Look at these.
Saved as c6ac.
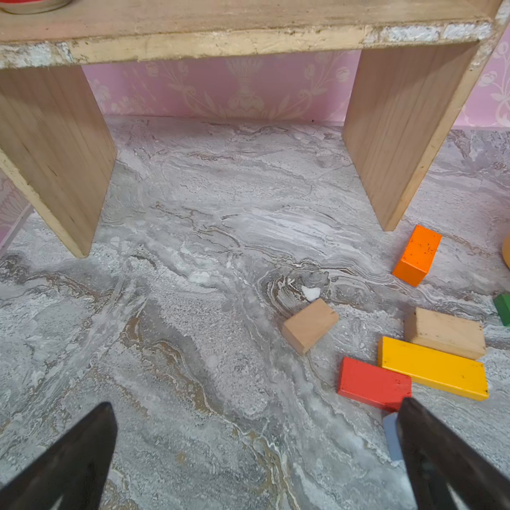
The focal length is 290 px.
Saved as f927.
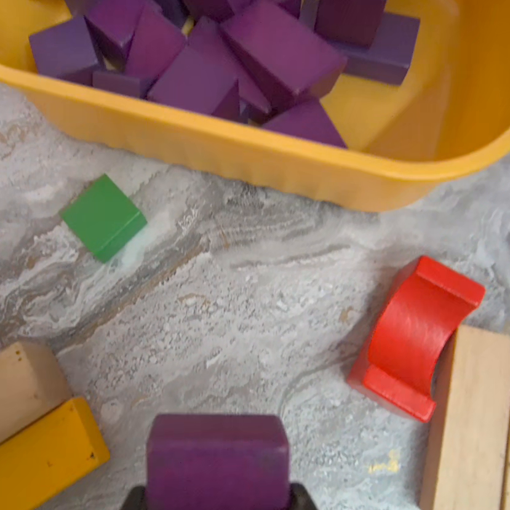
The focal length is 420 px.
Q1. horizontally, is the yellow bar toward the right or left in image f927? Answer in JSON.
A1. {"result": "left"}

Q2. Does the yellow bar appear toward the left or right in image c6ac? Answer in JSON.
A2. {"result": "right"}

